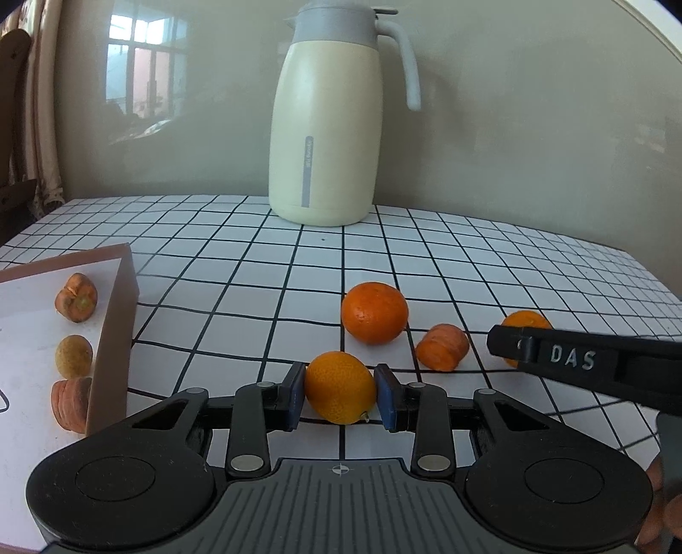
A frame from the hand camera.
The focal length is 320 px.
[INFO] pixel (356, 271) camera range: 11 inches
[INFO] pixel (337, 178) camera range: 13 inches
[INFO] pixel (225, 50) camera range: 14 inches
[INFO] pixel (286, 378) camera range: 5 inches
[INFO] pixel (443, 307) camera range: 10 inches
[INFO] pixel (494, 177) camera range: 18 inches
